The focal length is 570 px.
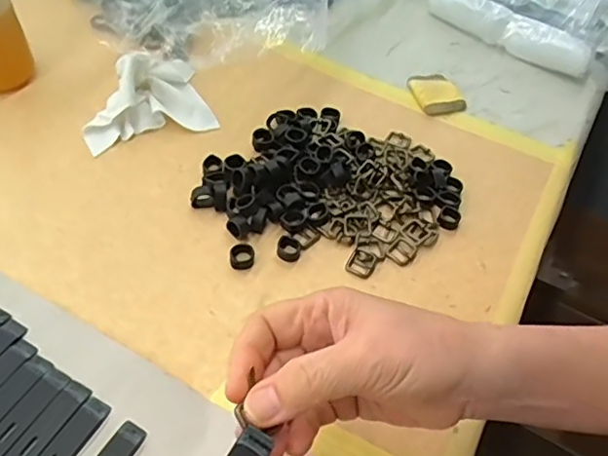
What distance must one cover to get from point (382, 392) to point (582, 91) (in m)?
0.50

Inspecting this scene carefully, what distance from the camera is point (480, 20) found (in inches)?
26.22

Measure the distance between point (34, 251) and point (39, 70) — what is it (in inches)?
8.97

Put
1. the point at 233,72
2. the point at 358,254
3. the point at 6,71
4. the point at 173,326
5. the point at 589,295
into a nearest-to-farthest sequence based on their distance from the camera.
the point at 173,326 → the point at 358,254 → the point at 6,71 → the point at 233,72 → the point at 589,295

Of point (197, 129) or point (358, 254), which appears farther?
point (197, 129)

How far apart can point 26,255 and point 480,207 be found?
357mm

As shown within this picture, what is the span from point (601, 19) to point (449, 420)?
0.53m

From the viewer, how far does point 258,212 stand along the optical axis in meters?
0.44

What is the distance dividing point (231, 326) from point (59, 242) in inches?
5.75

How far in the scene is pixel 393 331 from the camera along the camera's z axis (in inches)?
10.83

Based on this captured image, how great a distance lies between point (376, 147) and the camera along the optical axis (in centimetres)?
51.8

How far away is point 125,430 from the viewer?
0.33 metres

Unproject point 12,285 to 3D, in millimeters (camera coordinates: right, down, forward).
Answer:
(-198, 39, 388)

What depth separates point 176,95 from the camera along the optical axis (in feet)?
1.74

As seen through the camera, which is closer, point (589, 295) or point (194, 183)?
point (194, 183)

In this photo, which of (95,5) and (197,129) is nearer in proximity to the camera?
(197,129)

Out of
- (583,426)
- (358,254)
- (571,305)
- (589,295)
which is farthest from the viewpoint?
(589,295)

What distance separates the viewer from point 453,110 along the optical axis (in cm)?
56.6

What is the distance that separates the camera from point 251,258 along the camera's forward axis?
0.42 m

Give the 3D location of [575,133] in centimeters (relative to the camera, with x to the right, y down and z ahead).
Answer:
(27.2, -9.4, 57.2)

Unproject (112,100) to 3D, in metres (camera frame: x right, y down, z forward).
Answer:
(-0.166, -0.111, 0.496)

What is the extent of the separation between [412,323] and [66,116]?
0.38 metres

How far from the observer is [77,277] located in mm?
401
